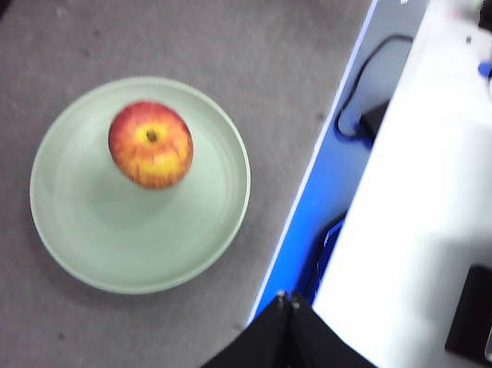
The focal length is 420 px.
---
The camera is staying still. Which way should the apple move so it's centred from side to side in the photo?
Right

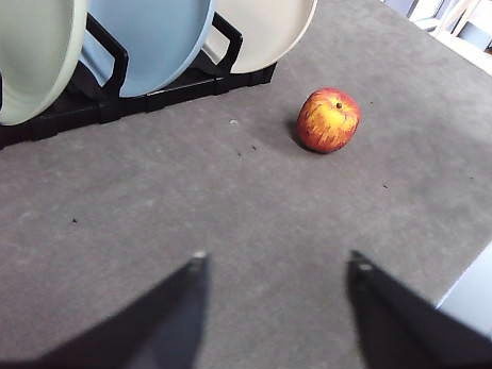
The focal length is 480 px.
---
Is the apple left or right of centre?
Right

